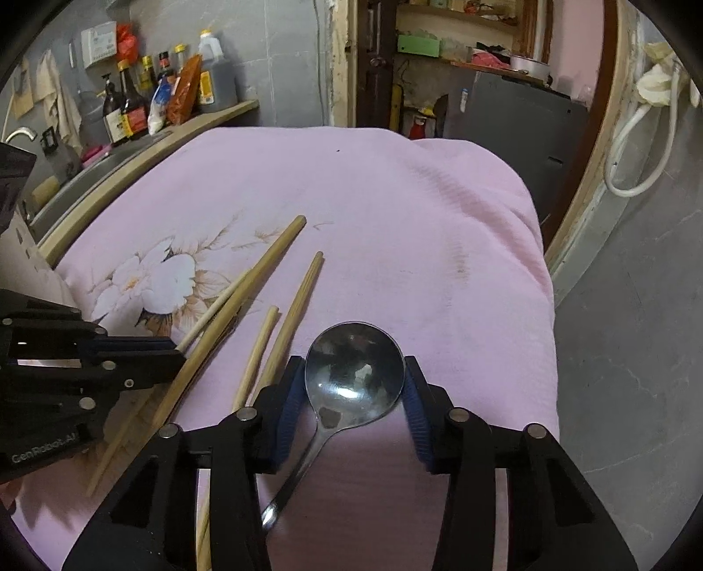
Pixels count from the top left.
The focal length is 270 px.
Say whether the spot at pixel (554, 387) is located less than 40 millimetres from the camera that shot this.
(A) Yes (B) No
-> (B)
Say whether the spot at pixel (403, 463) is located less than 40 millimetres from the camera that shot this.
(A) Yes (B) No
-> (B)
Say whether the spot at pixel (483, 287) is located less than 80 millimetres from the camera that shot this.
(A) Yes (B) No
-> (B)
